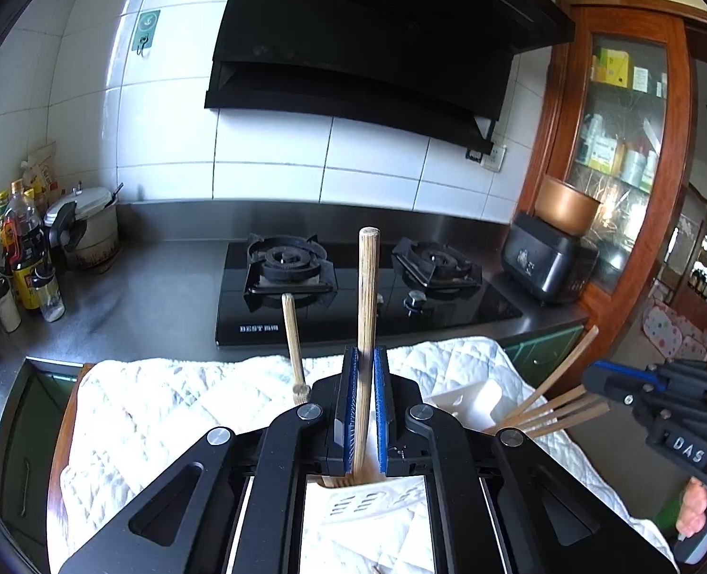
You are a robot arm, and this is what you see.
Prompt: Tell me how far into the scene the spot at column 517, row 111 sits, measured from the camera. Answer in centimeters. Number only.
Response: 85.9

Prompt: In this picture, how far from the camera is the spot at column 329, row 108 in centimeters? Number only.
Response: 66.3

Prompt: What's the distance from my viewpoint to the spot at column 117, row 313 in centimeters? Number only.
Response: 44.8

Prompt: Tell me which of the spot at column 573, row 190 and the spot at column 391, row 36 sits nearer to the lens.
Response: spot at column 391, row 36

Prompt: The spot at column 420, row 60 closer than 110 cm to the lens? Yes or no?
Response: yes

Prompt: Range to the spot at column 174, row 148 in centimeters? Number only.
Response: 64.0

